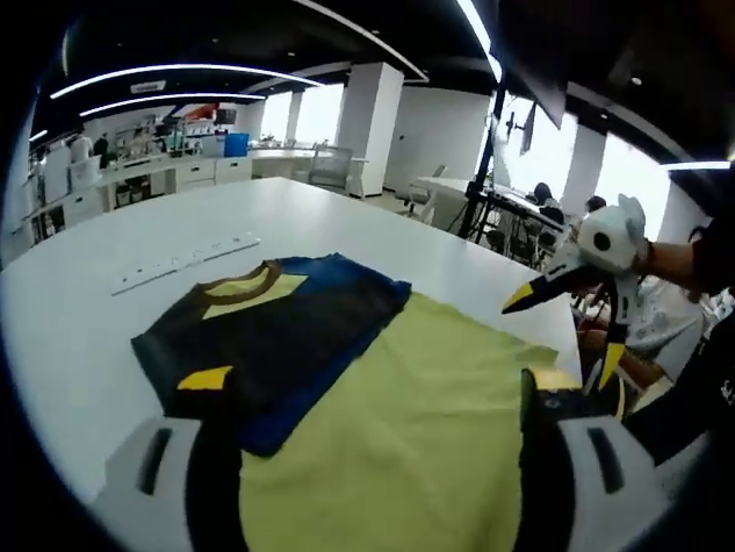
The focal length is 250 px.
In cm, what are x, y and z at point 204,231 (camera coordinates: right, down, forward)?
(-33.8, -8.9, 42.2)

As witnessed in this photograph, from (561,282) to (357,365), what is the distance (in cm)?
25.7

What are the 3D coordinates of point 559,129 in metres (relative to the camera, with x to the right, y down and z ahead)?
(0.789, -0.608, 0.644)

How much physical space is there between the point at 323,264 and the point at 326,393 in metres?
0.21

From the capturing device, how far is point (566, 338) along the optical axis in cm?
29.9

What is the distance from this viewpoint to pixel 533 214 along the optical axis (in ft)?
1.84

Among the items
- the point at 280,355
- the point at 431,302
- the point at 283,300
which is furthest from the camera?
the point at 431,302

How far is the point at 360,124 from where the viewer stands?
359.2 centimetres

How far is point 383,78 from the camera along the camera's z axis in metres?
3.10

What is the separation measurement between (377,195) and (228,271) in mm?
4437

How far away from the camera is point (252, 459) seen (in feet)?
0.41

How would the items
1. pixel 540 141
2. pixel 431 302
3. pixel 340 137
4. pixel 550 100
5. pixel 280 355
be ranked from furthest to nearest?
pixel 340 137 → pixel 540 141 → pixel 550 100 → pixel 431 302 → pixel 280 355

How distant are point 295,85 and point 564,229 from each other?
661.6cm

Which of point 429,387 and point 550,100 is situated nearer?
point 429,387

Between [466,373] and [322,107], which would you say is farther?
[322,107]

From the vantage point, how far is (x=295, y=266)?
0.35 m

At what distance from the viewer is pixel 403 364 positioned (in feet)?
0.79

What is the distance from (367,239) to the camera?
0.50 m

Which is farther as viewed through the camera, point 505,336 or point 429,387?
point 505,336

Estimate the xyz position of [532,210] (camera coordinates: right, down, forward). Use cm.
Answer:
(46.6, -18.4, 56.5)

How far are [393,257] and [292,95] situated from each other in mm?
6620

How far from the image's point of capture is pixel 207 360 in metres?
0.18

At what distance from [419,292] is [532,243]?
2021mm
